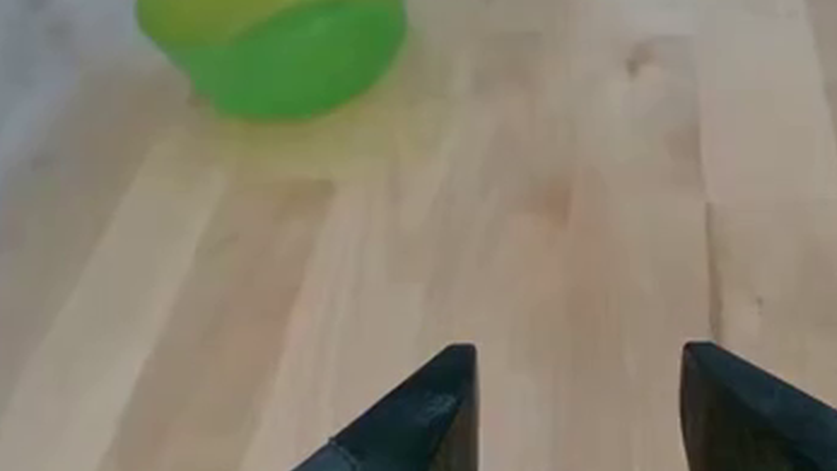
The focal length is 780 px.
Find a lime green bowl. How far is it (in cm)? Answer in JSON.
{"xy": [271, 13], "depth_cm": 38.8}
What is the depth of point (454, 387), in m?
0.090
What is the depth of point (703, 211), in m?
0.269
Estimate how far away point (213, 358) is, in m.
0.264
